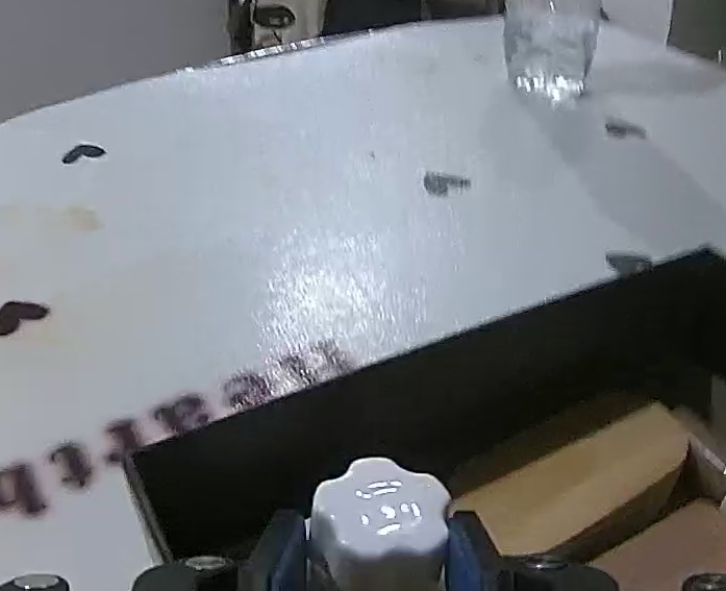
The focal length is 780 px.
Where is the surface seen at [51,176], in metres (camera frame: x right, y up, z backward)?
(-0.185, 0.073, -0.437)

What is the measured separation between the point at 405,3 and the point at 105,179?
890mm

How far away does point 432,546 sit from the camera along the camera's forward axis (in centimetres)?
12.9

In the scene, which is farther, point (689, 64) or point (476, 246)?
point (689, 64)

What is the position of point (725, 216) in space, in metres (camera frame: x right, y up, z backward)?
(0.202, 0.047, -0.403)

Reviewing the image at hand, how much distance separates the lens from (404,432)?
0.208 m

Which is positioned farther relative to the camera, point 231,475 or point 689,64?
point 689,64

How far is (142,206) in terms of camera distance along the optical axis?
15.81 inches

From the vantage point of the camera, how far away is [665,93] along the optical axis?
0.564m

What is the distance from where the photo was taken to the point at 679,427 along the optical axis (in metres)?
0.231

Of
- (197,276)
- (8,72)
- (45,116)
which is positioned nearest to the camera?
(197,276)

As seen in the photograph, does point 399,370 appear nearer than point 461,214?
Yes

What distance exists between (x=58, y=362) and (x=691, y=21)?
1786 mm

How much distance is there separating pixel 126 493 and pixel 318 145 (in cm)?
27.3

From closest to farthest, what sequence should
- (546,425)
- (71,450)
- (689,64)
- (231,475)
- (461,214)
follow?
(231,475) < (546,425) < (71,450) < (461,214) < (689,64)

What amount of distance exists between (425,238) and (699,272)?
157 millimetres

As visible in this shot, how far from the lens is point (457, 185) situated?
1.386 feet

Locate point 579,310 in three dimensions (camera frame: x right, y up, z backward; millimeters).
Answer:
(63, -4, -222)

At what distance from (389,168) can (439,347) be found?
0.253m

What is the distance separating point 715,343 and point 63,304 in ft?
0.877

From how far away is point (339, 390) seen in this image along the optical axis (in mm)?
189

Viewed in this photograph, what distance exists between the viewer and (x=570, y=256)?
363mm

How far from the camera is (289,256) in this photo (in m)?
0.362
